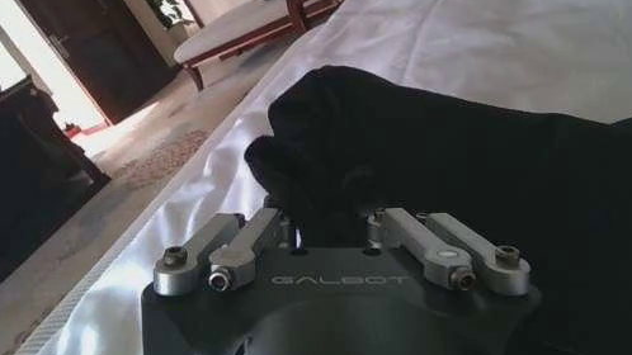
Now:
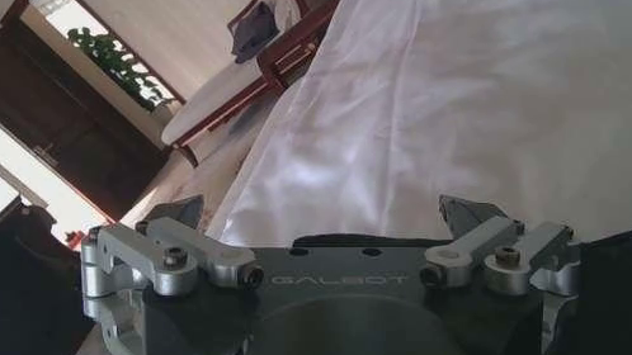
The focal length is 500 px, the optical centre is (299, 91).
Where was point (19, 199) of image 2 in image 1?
[29, 80]
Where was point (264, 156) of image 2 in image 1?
[282, 73]
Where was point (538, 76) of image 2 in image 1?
[553, 40]
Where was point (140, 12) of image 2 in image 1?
out of view
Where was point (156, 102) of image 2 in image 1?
[175, 20]
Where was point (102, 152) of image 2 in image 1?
[113, 56]
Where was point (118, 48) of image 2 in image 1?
out of view
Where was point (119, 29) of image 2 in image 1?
out of view
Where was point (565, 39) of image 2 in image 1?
[586, 13]
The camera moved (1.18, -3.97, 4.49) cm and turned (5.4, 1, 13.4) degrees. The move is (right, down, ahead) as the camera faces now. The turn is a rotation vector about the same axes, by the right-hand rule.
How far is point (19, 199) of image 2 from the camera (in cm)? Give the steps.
In image 1: (29, 80)
Lens distortion: small
With the camera's turn undone = (29, 80) rotated by (-5.4, -1, -13.4) degrees = (26, 192)
Parallax in x = 26 - 19 = 7 px, too small to triangulate
Estimated depth: about 273.2 cm
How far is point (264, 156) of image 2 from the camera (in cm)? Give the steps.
In image 1: (282, 73)
Lens distortion: small
With the camera's turn undone = (282, 73) rotated by (-5.4, -1, -13.4) degrees = (275, 125)
Parallax in y = 125 - 156 = -31 px
Pixels from centre = 125 - 91 = 34 px
Depth = (focal length * move down - pixels from centre * move ahead) / parallax = (500 * (-3.97) - 34 * 4.49) / (-31) = (-1985 - 152.66) / (-31) = -2137.66 / (-31) = 69.0 cm
